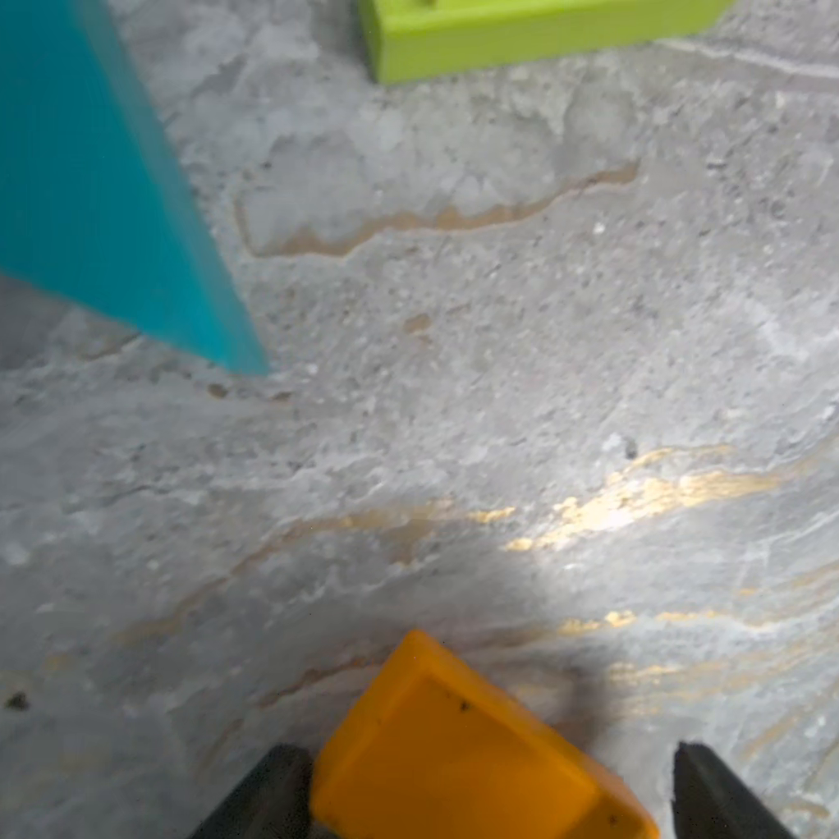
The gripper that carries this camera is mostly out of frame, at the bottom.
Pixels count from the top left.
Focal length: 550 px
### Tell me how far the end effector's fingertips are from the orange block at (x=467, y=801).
0.4 in

